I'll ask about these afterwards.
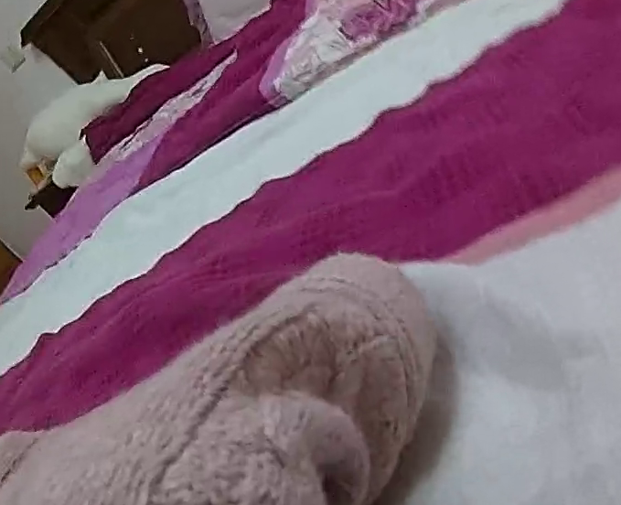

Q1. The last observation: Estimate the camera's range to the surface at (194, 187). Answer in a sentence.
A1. It's about 49.4 cm away.

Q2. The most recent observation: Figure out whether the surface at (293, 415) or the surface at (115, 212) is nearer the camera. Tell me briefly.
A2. the surface at (293, 415)

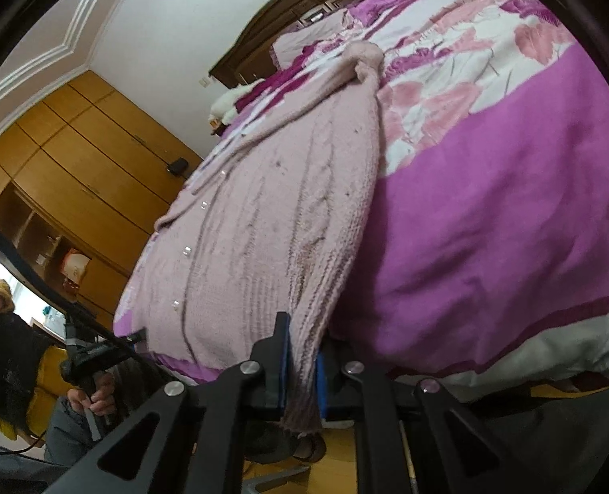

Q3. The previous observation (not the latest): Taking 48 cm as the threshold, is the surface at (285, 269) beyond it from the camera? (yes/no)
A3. no

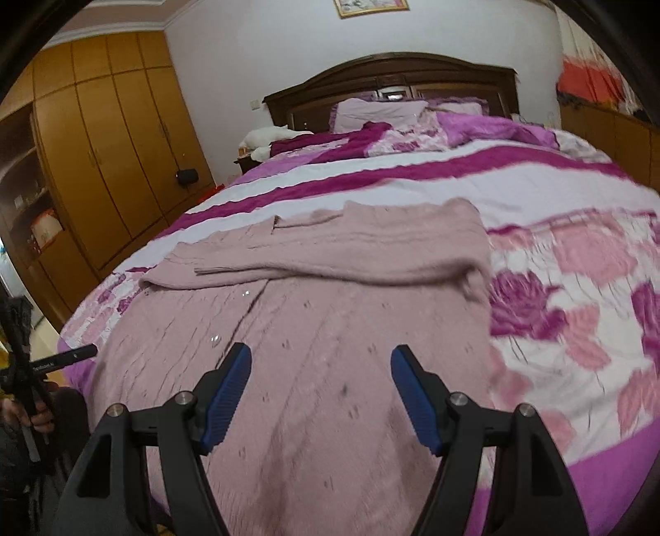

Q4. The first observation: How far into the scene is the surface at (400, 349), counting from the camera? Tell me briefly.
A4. 12.4 cm, roughly.

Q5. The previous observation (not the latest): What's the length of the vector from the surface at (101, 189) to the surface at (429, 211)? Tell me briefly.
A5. About 235.8 cm apart.

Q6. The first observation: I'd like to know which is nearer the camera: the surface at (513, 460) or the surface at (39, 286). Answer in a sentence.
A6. The surface at (513, 460) is in front.

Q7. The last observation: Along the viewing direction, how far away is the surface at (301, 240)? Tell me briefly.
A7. About 36.0 cm from the camera.

